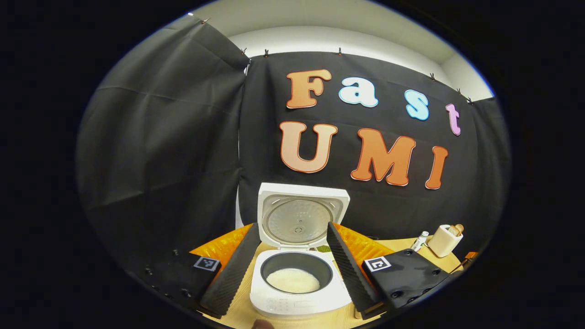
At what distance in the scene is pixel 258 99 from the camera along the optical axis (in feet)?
2.538

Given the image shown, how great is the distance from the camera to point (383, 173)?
657 millimetres

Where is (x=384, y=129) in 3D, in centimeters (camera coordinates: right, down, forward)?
(47.2, -21.4, 63.5)

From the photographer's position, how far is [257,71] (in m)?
0.734

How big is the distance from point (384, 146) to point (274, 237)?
684 millimetres

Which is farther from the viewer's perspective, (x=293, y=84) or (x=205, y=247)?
(x=293, y=84)

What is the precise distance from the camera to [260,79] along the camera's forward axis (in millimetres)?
749

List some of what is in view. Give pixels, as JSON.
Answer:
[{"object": "rice cooker", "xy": [292, 278]}]

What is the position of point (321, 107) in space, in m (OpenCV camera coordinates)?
(0.149, -0.348, 0.707)

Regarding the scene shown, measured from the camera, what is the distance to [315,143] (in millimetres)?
744

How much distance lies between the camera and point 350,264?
0.075m

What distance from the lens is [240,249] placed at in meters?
0.097

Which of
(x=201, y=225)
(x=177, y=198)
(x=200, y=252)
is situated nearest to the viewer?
(x=200, y=252)

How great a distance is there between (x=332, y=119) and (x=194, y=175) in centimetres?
73.1

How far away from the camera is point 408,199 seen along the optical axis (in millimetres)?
618

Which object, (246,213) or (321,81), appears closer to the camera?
(321,81)

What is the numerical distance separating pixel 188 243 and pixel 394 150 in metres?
1.184

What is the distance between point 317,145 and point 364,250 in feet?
2.248
